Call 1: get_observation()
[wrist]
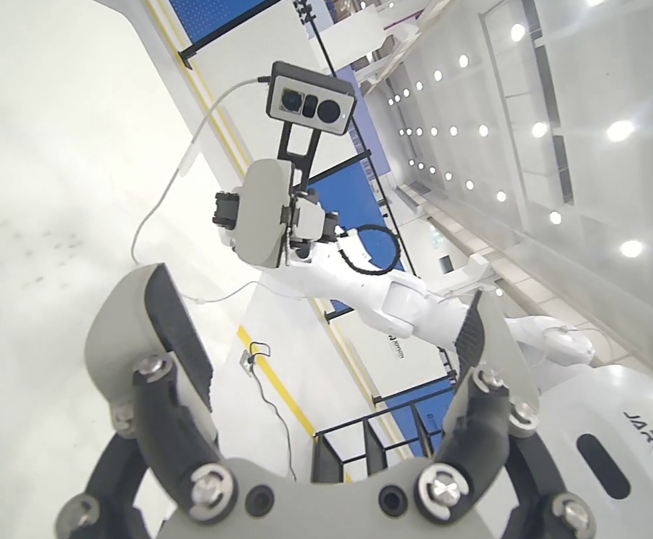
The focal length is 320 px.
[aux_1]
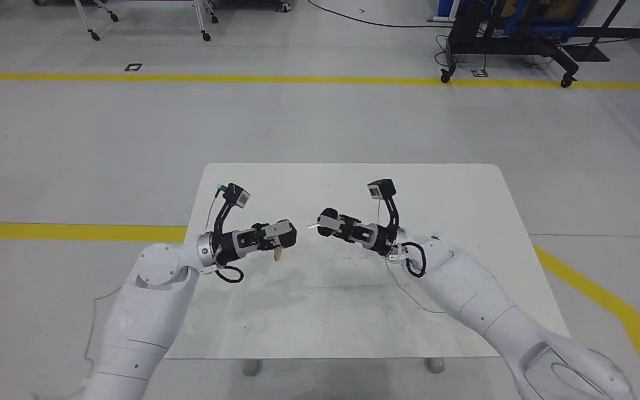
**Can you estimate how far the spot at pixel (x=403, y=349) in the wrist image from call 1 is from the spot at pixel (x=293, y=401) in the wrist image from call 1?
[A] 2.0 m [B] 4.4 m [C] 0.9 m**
[A] 2.0 m

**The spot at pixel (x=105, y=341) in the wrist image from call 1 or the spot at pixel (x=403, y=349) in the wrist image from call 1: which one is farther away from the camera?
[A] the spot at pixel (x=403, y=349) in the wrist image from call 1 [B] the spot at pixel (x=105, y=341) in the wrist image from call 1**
[A] the spot at pixel (x=403, y=349) in the wrist image from call 1

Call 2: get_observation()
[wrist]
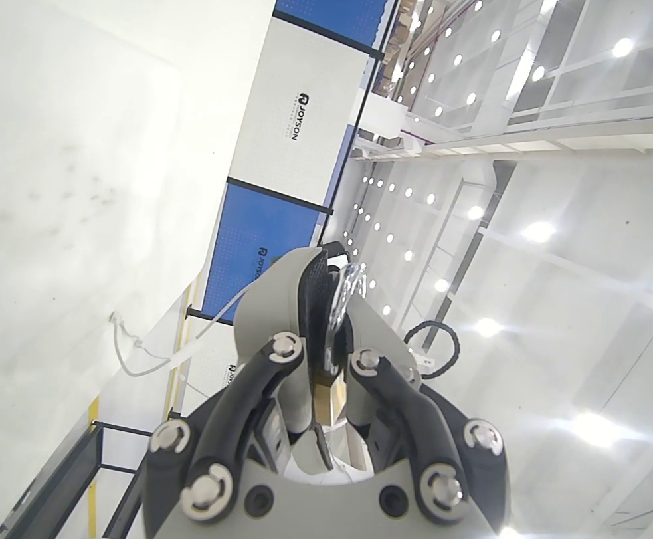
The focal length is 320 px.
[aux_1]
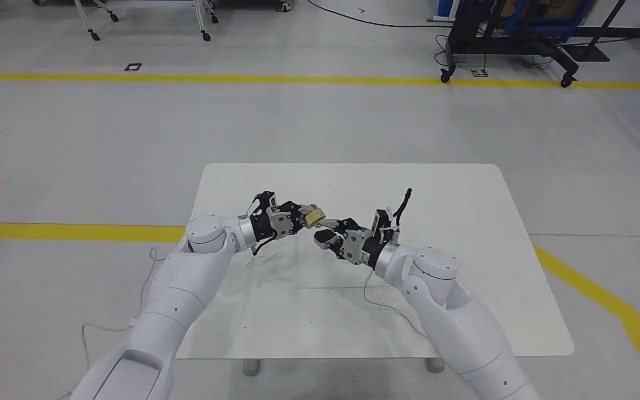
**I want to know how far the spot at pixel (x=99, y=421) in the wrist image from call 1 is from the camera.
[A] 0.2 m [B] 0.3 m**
[B] 0.3 m

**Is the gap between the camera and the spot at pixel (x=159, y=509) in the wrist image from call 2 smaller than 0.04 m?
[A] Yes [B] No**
[B] No

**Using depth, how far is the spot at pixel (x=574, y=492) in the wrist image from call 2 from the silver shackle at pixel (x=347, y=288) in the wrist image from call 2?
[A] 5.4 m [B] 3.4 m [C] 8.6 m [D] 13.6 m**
[A] 5.4 m

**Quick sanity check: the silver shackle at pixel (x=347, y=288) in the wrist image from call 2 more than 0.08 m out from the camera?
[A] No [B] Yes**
[B] Yes

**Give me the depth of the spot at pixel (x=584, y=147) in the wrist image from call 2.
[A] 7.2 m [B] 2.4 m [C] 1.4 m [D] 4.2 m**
[D] 4.2 m

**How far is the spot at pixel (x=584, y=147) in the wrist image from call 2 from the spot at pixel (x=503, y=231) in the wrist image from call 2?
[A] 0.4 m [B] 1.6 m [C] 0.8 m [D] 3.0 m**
[B] 1.6 m

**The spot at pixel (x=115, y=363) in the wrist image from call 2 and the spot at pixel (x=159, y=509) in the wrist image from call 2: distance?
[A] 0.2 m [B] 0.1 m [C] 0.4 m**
[C] 0.4 m

